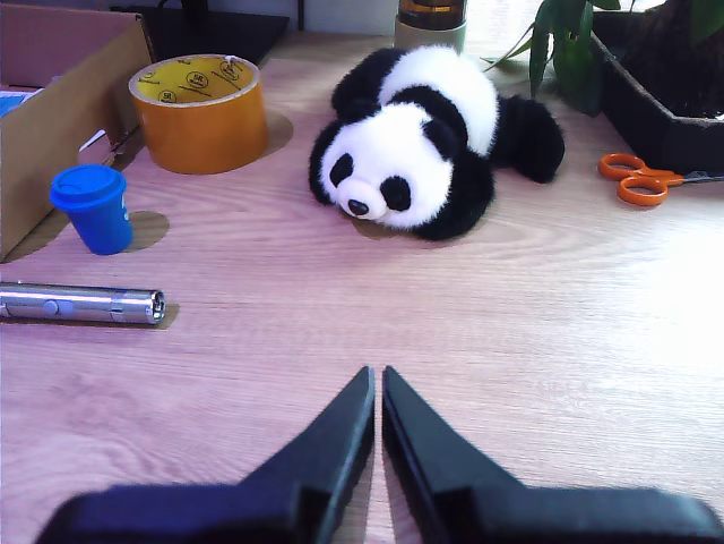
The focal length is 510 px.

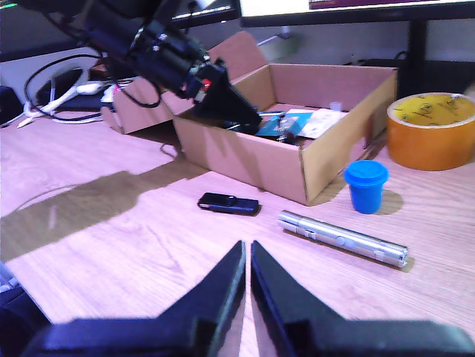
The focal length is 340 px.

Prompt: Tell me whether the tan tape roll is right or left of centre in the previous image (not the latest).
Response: Left

